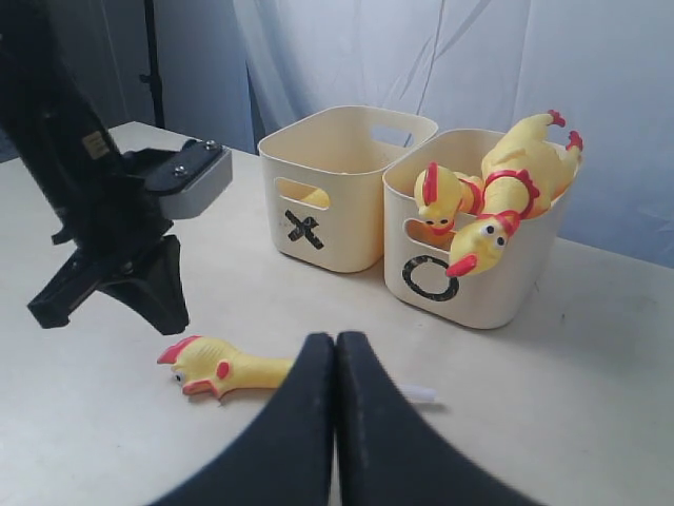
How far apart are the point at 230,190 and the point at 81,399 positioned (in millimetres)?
451

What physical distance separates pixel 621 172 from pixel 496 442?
0.52 meters

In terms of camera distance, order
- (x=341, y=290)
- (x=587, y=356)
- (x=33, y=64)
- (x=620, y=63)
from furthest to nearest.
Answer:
(x=620, y=63) → (x=341, y=290) → (x=587, y=356) → (x=33, y=64)

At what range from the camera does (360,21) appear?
0.95 metres

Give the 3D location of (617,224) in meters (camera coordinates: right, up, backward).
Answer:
(0.440, 0.011, -0.816)

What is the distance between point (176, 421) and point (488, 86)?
687 mm

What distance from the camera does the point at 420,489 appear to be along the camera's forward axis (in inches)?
2.39

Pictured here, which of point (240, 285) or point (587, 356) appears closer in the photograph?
point (587, 356)

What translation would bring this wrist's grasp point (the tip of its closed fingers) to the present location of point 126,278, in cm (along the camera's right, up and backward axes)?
(-12.8, 0.2, -20.2)

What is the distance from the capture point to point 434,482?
0.205 feet

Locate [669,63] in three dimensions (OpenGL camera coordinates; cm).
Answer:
(43.8, 21.9, -68.6)

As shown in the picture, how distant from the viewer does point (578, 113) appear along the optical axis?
0.79 metres

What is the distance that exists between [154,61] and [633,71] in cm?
105.9

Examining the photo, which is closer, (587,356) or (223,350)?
(223,350)

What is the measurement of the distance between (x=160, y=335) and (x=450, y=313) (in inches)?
12.35

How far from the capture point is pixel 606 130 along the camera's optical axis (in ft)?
2.53

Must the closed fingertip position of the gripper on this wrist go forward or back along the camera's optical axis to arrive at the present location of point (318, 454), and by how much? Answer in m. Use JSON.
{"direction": "back", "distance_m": 0.050}

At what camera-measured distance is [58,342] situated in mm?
551

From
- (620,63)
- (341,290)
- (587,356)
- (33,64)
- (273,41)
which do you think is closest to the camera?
(33,64)

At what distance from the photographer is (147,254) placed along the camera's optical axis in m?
0.33

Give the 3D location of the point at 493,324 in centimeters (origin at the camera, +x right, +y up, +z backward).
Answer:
(17.0, -10.0, -56.0)

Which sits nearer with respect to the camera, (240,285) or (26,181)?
(240,285)

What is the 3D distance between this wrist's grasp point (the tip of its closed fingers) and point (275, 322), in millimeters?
468

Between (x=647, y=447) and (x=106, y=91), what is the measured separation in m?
1.59

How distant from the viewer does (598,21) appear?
0.71 metres

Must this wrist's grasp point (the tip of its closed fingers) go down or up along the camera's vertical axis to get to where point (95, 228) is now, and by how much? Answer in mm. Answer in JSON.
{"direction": "up", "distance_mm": 33}

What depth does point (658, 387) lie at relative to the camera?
50.0cm
